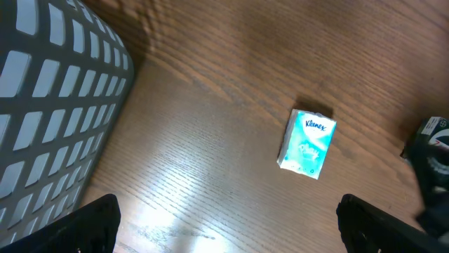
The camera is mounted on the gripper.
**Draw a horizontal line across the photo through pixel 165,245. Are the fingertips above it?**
Yes.

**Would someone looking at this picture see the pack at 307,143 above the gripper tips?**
Yes.

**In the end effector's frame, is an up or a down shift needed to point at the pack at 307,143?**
You'd move down.

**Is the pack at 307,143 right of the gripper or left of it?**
The answer is right.

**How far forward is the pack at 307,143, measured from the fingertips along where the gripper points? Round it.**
17 cm.

